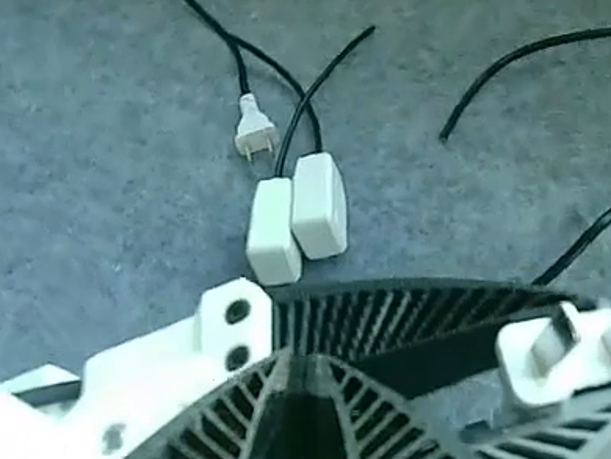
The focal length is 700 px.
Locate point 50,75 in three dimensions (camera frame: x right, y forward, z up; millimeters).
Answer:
(-164, 471, 99)

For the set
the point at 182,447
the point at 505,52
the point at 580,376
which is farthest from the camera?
the point at 505,52

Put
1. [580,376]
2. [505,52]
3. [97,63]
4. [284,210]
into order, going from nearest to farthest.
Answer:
[580,376]
[284,210]
[505,52]
[97,63]

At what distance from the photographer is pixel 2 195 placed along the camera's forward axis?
1.390 ft

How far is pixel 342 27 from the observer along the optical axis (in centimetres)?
43.9

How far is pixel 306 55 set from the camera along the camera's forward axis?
431 mm

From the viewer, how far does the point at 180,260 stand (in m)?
0.370

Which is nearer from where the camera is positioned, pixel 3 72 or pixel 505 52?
pixel 505 52

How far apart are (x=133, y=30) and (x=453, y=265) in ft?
0.911

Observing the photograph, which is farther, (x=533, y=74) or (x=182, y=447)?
(x=533, y=74)

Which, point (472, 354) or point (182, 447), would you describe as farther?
point (472, 354)

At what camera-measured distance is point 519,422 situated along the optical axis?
0.125 m

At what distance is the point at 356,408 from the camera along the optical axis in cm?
10.7

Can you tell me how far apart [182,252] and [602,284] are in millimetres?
208

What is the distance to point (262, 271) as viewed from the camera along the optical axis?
1.127 feet

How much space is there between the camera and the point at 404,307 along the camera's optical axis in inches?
5.74

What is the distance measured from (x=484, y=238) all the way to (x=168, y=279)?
16.1cm

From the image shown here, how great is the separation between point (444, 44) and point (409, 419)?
346 mm

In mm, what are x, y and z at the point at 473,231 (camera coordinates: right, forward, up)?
(82, 340, -1)

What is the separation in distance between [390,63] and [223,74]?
0.103 meters

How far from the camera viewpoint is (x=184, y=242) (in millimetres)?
376

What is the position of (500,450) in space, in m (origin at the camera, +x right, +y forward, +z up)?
(0.034, 0.121, -0.038)
